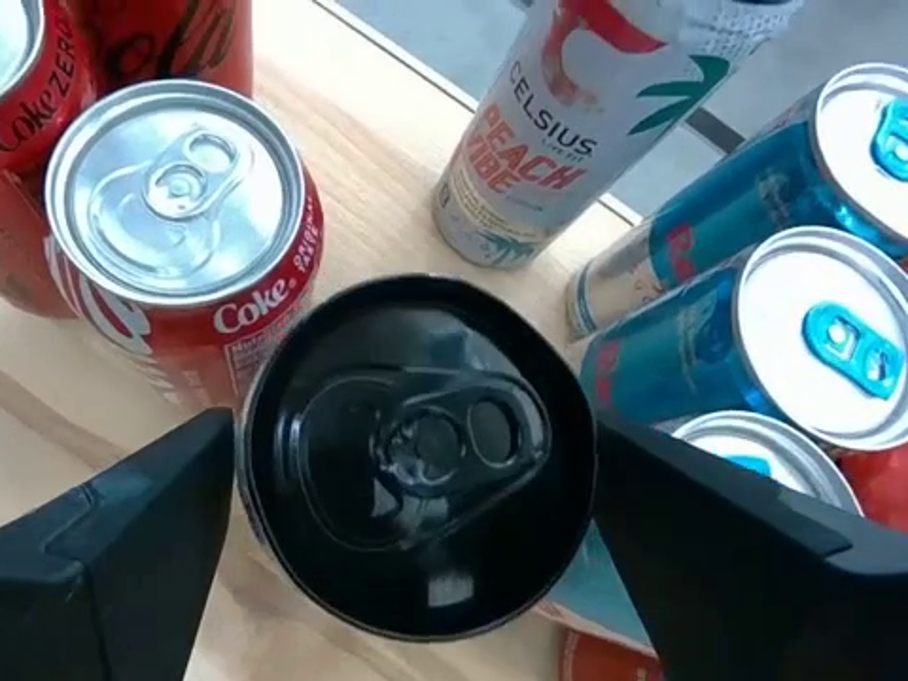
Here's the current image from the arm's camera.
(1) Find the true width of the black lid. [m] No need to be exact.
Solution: 0.05
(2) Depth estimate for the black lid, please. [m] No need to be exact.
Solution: 0.09
